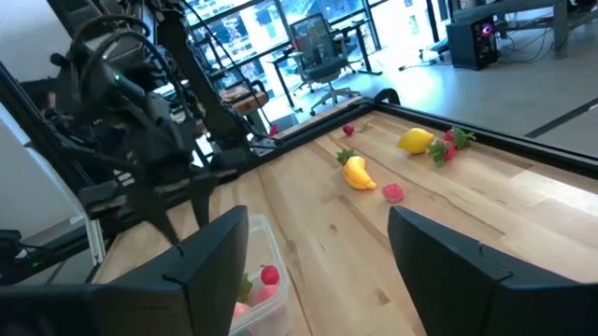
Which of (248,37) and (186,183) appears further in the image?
(248,37)

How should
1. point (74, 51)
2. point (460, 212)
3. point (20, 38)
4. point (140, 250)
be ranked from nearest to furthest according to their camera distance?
point (74, 51) → point (460, 212) → point (140, 250) → point (20, 38)

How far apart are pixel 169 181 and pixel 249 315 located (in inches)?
6.63

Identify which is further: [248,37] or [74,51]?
[248,37]

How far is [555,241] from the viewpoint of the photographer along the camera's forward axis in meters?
0.29

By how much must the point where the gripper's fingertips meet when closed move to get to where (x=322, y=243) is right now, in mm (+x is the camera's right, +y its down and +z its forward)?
(22, 86, 317)

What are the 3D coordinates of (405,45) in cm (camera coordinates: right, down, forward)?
(132.9, -156.1, 379.3)

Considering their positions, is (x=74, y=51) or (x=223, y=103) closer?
(x=74, y=51)

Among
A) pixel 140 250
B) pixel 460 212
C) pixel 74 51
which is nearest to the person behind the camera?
pixel 74 51

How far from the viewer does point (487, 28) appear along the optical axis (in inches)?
116.47

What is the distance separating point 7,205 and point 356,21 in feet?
14.35

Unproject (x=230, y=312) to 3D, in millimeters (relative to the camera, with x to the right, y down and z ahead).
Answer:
(-19, 40, 84)

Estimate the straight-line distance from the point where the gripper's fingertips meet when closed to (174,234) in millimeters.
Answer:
271

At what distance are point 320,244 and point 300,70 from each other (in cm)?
322.4

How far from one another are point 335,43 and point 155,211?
3.64 m

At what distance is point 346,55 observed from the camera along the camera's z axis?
11.905 ft

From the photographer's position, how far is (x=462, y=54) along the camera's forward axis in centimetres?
317.0

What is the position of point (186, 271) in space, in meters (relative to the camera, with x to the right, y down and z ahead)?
(-0.023, 0.020, 0.060)

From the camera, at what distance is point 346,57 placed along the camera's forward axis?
3.45 m

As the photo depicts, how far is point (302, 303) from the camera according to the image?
34.8 centimetres

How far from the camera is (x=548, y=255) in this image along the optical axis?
28.5 centimetres

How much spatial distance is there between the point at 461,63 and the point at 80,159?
357.5 centimetres

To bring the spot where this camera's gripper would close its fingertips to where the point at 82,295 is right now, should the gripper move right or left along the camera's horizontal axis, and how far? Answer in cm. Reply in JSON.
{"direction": "left", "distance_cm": 3.4}

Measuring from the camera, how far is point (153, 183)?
0.33 m

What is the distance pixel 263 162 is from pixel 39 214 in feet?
12.73

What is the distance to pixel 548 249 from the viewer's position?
0.29 meters

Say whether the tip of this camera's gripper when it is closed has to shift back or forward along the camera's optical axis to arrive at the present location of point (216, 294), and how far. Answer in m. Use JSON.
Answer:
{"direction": "back", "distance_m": 0.038}
